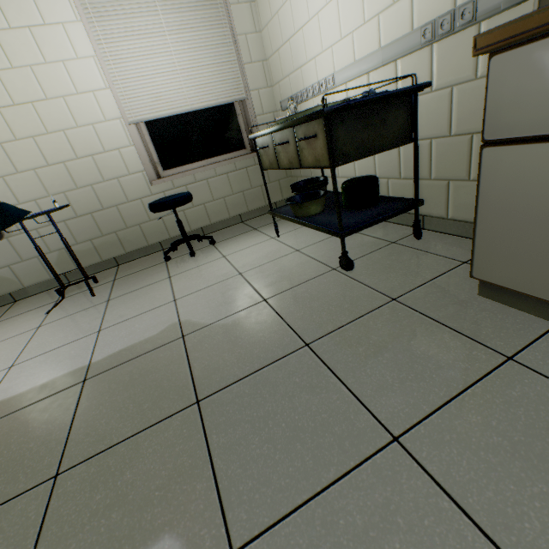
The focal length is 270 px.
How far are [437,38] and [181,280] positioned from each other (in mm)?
2201

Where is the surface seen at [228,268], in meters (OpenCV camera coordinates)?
(-0.37, -0.04, 2.21)

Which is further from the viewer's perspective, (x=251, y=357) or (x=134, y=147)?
(x=134, y=147)

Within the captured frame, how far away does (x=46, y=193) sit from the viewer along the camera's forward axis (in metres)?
2.63

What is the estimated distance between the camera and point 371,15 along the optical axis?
1.75m

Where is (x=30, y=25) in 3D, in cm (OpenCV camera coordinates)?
(-200, -205, 225)

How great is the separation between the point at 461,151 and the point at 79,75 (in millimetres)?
3156

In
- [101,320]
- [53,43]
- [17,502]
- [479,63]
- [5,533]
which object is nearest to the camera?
[5,533]

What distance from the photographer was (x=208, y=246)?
289 centimetres

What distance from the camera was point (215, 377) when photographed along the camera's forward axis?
117 cm

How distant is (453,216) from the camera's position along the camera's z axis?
177 cm

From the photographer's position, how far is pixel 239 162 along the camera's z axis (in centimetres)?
326

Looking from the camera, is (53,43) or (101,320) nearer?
(101,320)

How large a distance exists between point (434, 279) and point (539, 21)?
1000 millimetres

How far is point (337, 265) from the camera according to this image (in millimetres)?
1813

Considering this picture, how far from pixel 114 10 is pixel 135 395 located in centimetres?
318

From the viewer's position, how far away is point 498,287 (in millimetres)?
1136

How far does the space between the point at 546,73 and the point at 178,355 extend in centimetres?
166

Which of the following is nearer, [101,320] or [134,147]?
[101,320]

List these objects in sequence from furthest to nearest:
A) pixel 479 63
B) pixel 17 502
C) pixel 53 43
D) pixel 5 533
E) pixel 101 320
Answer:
pixel 53 43 → pixel 101 320 → pixel 479 63 → pixel 17 502 → pixel 5 533

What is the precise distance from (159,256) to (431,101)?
8.98 ft

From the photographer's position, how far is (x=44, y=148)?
8.29 feet

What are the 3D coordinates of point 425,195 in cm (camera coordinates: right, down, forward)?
(104, -55, 189)
